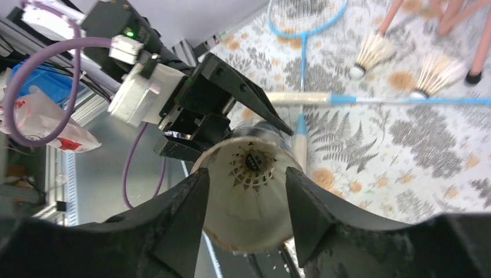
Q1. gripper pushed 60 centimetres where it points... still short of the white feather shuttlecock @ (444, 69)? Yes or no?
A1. no

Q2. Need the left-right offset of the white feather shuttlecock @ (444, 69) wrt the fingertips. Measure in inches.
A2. 12.4 right

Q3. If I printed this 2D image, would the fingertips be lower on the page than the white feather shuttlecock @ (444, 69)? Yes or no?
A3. yes

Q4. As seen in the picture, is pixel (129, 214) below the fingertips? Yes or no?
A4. yes

